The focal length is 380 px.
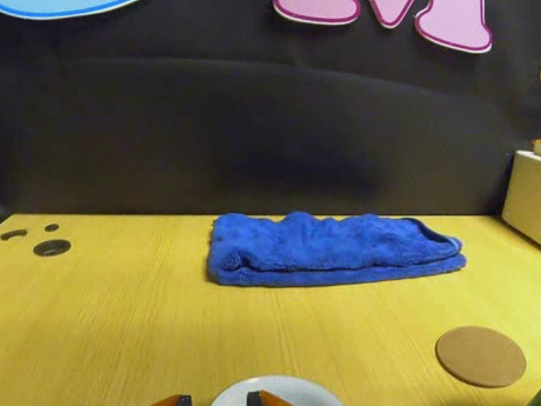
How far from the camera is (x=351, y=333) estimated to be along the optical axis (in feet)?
1.05

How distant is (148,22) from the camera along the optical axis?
40.4 centimetres

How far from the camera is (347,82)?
0.49m

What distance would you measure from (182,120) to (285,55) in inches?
6.58

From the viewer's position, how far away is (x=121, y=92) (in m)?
0.44

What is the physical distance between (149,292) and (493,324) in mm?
367

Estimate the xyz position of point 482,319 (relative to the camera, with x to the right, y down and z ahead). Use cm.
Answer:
(23.0, 13.1, 33.7)

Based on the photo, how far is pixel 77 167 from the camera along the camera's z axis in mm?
491

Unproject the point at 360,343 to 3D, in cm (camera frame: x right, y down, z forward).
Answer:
(8.3, 13.7, 30.6)

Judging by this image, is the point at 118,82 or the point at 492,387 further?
the point at 118,82

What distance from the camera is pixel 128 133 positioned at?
1.568 ft

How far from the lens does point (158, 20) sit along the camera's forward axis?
0.41 metres

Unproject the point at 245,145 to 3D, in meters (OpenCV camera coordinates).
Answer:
(-0.033, -0.091, 0.514)

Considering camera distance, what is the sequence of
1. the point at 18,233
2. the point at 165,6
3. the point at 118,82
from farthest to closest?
1. the point at 18,233
2. the point at 118,82
3. the point at 165,6

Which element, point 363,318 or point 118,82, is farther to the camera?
point 118,82

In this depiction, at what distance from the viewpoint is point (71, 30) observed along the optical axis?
1.259 feet

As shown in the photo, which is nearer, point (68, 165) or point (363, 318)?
point (363, 318)

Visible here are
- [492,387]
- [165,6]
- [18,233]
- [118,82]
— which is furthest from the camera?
[18,233]

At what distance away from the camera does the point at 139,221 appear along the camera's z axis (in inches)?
21.62

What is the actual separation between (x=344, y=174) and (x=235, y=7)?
0.31 metres

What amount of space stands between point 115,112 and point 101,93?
0.116 ft

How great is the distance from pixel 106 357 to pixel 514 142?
0.73m

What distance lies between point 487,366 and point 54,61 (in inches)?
24.13
